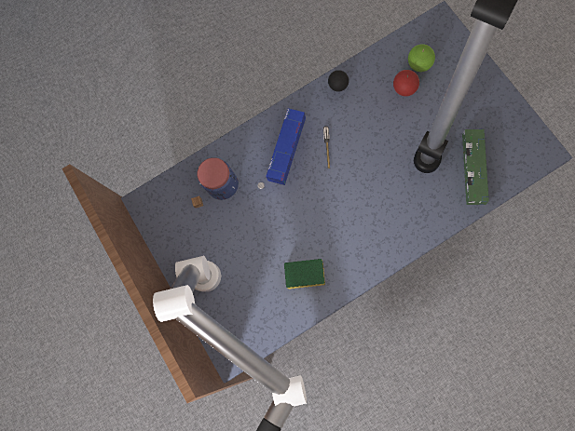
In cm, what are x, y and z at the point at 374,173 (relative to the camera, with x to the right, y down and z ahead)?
(22.8, -11.1, 136.9)

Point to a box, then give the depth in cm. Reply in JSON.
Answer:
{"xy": [475, 167], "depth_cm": 130.3}

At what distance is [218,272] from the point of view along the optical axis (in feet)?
4.357

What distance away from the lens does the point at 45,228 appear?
7.128 ft

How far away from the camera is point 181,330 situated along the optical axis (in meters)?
1.224

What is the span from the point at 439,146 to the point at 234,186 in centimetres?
52.5

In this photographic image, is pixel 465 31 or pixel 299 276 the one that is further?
pixel 465 31

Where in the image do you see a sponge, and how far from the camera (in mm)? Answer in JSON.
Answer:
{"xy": [304, 274], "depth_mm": 1289}

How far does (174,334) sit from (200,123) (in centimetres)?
122.7

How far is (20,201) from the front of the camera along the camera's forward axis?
7.264 feet

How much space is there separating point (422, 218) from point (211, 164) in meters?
0.552

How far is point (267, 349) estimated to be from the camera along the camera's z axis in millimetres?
1297

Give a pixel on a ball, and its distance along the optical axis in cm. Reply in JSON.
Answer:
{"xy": [338, 80], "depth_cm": 138.4}

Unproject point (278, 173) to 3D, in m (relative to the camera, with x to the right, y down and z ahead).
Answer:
(-0.024, -0.109, 1.359)

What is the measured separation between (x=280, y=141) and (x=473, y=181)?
0.504m

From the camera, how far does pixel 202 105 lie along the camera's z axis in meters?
2.218

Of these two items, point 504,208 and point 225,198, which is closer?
point 225,198

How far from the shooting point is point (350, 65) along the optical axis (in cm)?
145.0

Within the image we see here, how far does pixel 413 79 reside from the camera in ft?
4.436

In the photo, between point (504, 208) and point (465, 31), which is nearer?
point (465, 31)
